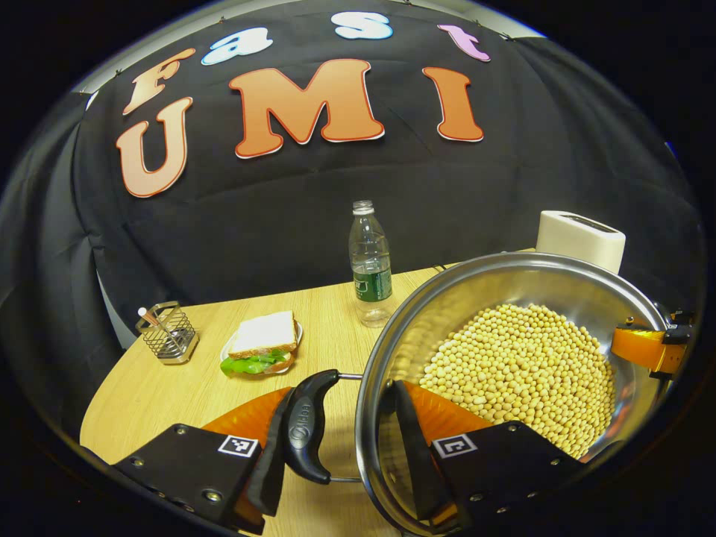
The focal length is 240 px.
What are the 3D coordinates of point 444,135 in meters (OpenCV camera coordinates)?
(0.241, -0.408, 0.521)

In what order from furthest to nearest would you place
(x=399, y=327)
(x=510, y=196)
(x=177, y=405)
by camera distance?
(x=510, y=196)
(x=177, y=405)
(x=399, y=327)

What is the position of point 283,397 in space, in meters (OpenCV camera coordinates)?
(-0.039, 0.079, 0.106)

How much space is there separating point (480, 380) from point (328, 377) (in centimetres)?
11.6

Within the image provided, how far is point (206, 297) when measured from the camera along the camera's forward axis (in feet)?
2.258

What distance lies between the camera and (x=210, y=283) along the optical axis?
0.661 meters

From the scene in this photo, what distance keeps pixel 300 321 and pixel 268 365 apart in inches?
5.52

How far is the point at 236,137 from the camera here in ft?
1.530

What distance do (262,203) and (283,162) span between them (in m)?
0.136

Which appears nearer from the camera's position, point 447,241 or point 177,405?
point 177,405

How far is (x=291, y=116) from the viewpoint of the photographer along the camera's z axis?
46.5 centimetres

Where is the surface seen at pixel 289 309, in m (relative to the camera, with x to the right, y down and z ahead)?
(-0.142, 0.095, 0.470)

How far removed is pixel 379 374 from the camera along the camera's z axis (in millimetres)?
114

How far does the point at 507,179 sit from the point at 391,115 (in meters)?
0.423

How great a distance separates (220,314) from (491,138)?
91.5 centimetres

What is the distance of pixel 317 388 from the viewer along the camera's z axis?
115 mm

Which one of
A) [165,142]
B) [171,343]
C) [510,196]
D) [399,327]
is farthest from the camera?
[510,196]

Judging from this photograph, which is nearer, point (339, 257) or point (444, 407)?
point (444, 407)

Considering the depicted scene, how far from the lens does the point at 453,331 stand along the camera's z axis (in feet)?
0.626

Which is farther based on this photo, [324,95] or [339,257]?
[339,257]

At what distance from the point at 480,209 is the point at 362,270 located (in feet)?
1.720

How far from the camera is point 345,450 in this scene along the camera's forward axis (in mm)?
193

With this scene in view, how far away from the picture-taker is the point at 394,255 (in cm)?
68.2
